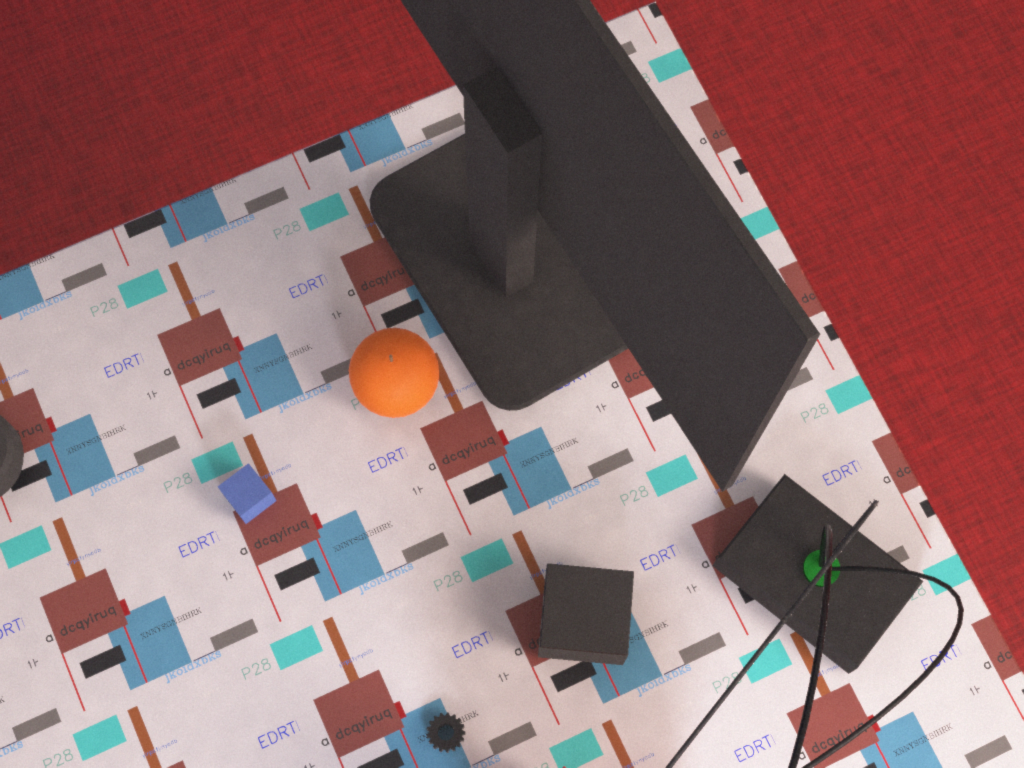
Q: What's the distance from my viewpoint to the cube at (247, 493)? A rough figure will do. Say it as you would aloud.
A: Four feet.
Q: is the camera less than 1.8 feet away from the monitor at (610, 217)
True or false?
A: False.
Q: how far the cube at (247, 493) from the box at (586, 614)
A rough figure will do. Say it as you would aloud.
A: One foot.
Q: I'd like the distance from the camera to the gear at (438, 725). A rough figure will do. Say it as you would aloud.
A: Four feet.
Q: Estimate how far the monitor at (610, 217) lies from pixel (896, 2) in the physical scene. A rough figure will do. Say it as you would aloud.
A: Four feet.
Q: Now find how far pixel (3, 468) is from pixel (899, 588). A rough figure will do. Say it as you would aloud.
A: Two feet.
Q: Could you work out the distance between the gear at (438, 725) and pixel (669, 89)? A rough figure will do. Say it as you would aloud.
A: Two feet.
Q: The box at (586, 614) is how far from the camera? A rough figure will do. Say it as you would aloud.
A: Four feet.
